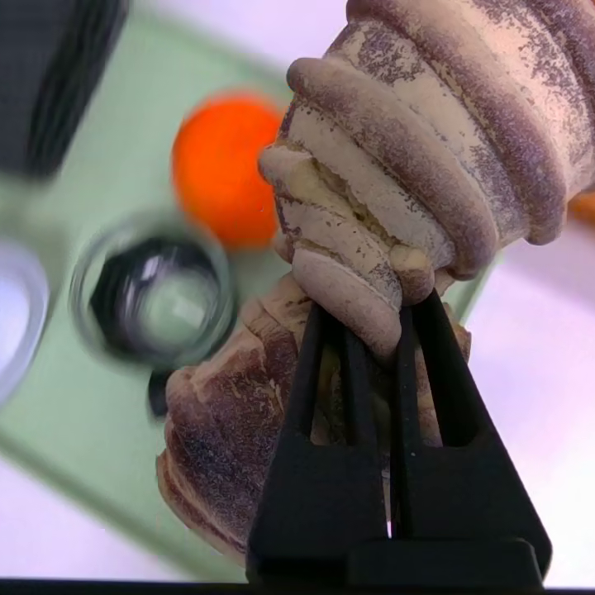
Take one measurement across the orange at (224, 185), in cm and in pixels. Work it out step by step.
Real span ≈ 7.2 cm
Edge pixels: (221, 242), (229, 92)
Span in pixels = √((229 - 221)² + (242 - 92)²) = 150 px
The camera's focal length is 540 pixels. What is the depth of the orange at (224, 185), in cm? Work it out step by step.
Depth = focal length · real span / span in pixels = 540 · 7.2 / 150 = 25.9 cm
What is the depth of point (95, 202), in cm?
31.8
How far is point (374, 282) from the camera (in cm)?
9.7
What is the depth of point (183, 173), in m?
0.254
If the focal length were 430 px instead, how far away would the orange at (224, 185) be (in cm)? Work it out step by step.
Depth = focal length · real span / span in pixels = 430 · 7.2 / 150 = 20.6 cm
